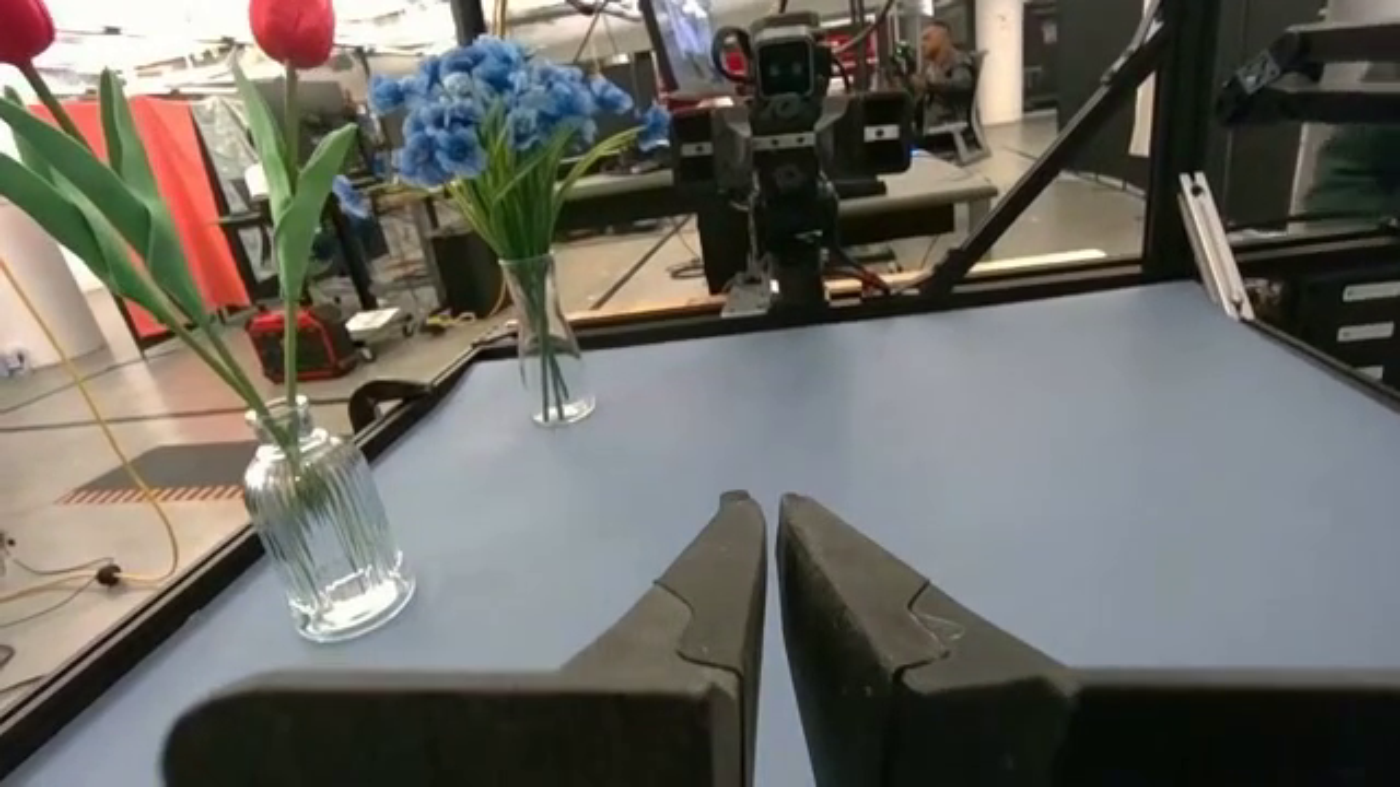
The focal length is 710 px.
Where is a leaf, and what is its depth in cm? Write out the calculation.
Pixel: (298, 219)
Edges: (280, 277), (331, 133)
Size in pixels = √((331 - 280)² + (277 - 133)²) = 153 px
Physical size ≈ 7.5 cm
Distance from the camera = focal length × physical size / size in pixels = 710 × 7.5 / 153 = 34.8 cm
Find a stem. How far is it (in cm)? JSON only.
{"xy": [40, 95], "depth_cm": 25.9}
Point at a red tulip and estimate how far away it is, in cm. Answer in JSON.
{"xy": [298, 51], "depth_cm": 32.5}
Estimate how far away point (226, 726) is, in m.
0.035
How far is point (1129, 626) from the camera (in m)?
0.297
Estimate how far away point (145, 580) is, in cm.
216.2
